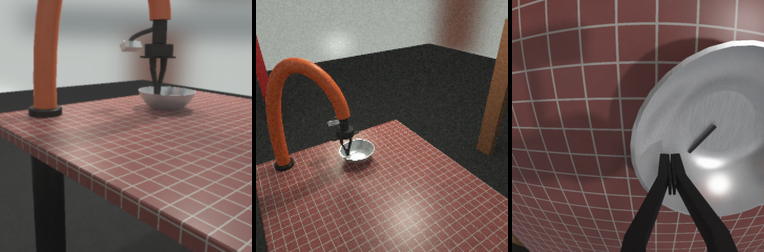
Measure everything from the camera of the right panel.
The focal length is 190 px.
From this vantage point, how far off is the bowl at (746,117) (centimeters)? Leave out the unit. 17.3
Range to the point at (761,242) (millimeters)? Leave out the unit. 313
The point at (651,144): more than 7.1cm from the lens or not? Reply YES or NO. YES
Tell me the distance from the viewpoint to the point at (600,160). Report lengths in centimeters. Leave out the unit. 22.4
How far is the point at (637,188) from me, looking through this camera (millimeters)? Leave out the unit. 241
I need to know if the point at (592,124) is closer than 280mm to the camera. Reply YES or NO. YES
